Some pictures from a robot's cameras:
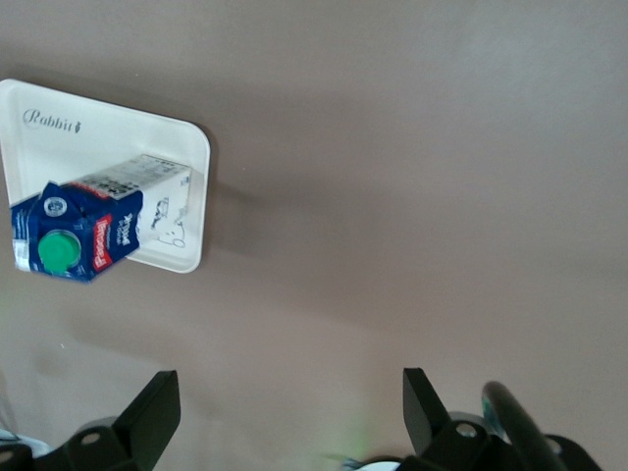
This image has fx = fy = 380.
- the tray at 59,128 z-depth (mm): 505
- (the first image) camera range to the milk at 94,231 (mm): 350
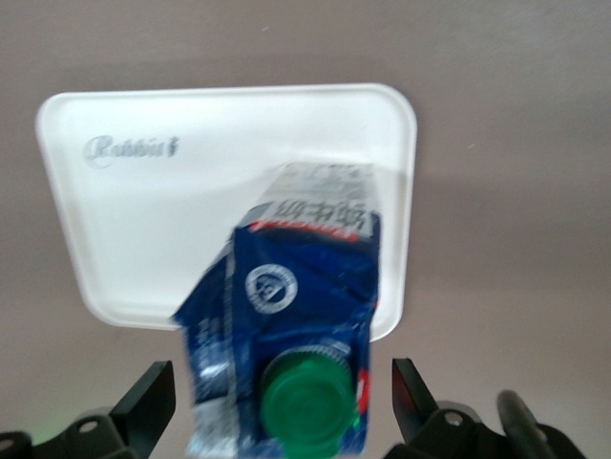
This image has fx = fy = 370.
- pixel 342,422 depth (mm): 117
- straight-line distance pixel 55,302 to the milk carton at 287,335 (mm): 368
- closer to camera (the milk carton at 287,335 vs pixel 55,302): milk carton at 287,335
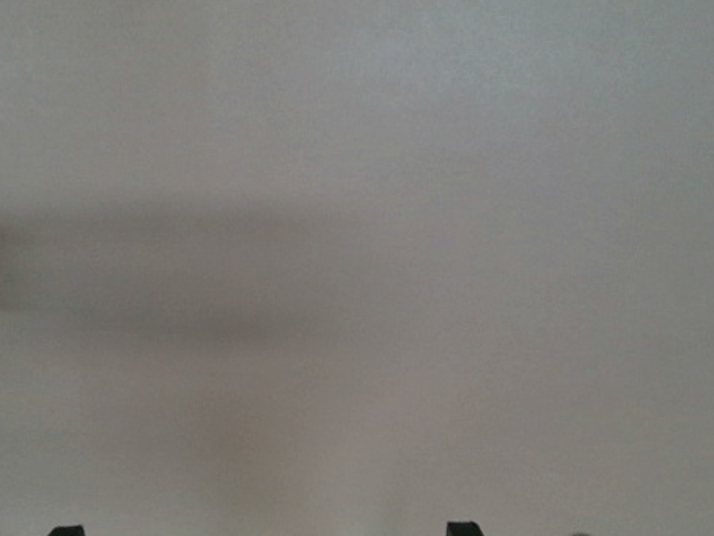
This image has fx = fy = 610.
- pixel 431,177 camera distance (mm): 589
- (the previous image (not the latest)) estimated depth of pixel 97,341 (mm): 391
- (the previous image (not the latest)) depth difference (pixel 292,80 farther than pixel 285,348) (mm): 156
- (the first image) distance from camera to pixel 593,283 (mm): 465
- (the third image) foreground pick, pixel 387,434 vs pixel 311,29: pixel 311,29
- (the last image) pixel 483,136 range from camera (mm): 582
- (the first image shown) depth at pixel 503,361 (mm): 531
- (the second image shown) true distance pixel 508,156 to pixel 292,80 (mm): 169
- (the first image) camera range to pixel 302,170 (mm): 475
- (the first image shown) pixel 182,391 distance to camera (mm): 670
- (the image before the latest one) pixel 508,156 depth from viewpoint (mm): 271
